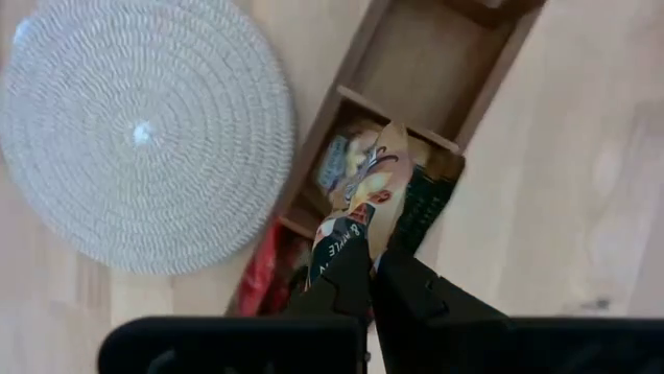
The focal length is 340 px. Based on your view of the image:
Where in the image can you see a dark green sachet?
(420, 216)

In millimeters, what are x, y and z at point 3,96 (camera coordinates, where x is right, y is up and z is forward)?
(-216, 59, 221)

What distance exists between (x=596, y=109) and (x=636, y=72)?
30 mm

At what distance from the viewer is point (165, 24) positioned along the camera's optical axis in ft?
0.678

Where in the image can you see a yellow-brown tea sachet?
(366, 202)

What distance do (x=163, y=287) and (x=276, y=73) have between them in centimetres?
17.2

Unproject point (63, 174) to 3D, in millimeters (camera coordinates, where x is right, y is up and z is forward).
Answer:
(-183, 8, 228)

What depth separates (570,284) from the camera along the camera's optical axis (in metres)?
0.228

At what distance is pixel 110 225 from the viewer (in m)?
0.233

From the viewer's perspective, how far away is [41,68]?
216 mm

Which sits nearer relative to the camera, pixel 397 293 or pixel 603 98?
pixel 397 293

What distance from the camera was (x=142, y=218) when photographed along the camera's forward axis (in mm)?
231

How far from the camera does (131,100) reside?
216 millimetres

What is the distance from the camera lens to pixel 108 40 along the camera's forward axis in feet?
0.690

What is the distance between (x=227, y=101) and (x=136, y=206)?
96 mm

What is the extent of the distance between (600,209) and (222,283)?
0.859 feet

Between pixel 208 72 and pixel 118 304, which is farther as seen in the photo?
pixel 118 304

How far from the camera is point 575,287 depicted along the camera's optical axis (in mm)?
228

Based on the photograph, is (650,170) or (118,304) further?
(118,304)
